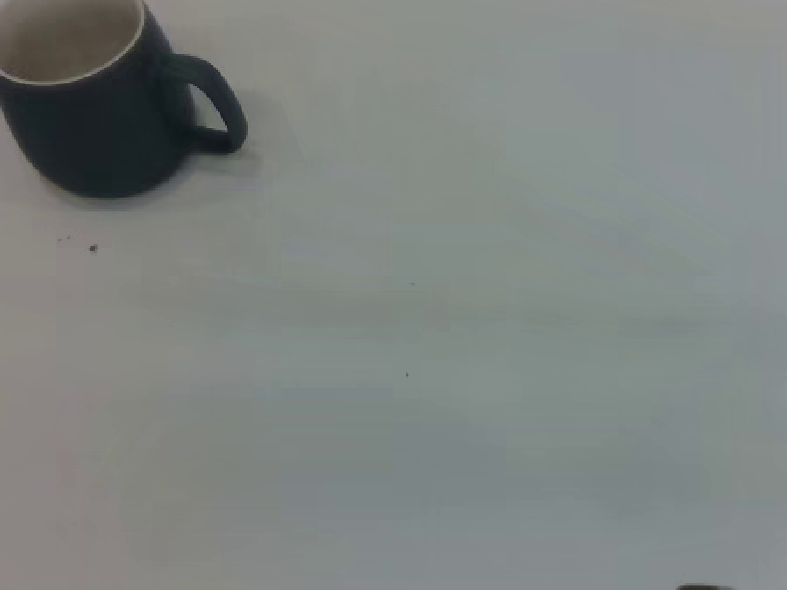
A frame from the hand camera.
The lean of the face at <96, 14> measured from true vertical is 32 degrees.
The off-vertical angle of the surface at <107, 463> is 90 degrees.
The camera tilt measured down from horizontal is 56 degrees.
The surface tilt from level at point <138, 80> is 88 degrees.
